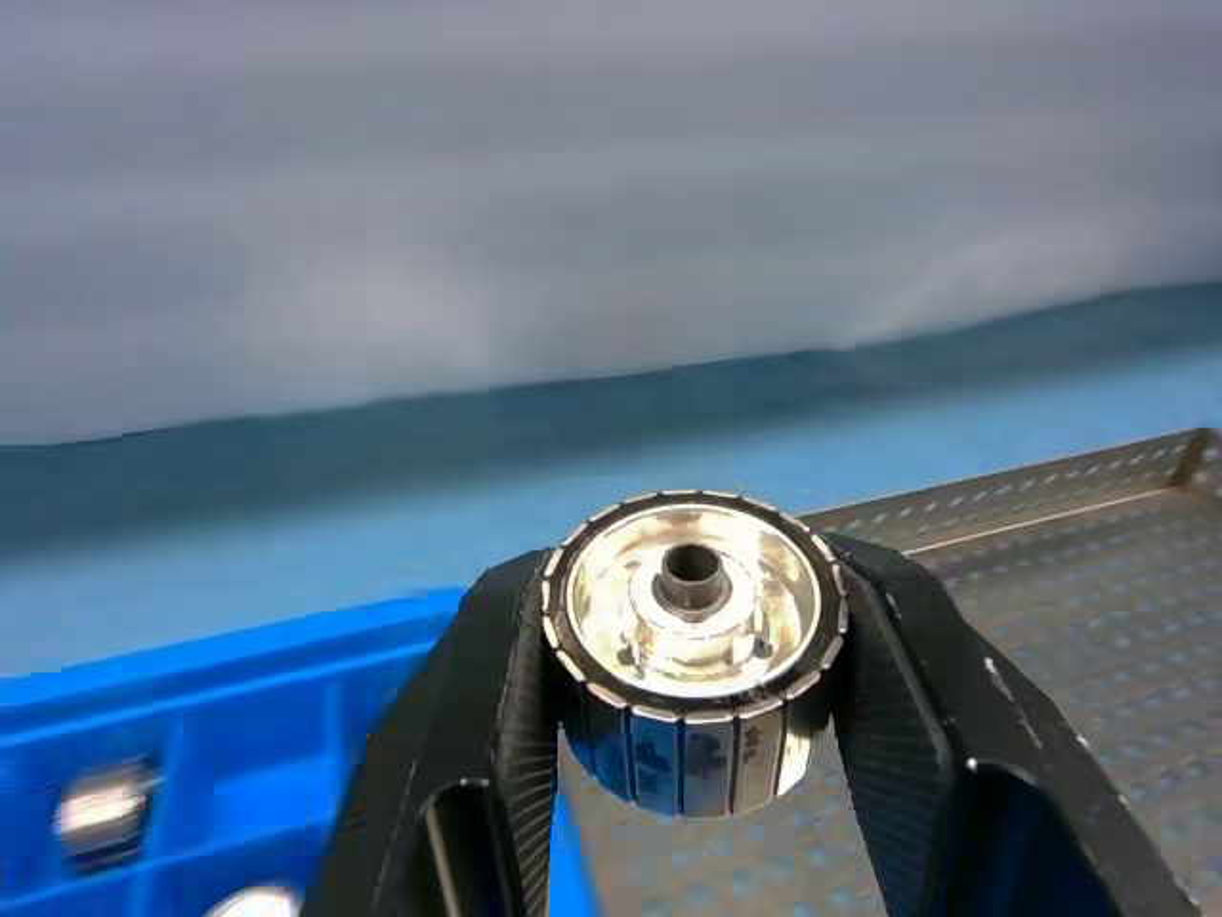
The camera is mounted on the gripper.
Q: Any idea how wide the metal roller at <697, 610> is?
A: Something like 0.029 meters.
